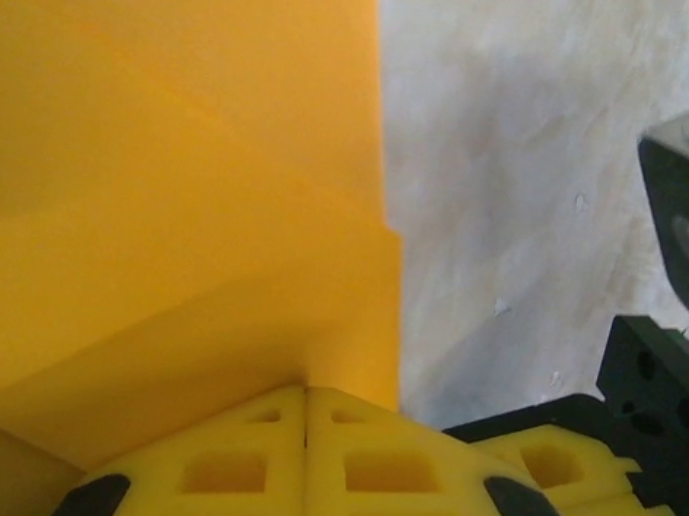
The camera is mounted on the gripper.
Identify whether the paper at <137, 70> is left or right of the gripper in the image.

Left.

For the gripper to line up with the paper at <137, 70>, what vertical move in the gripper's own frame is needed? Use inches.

Move 2.3 in up.

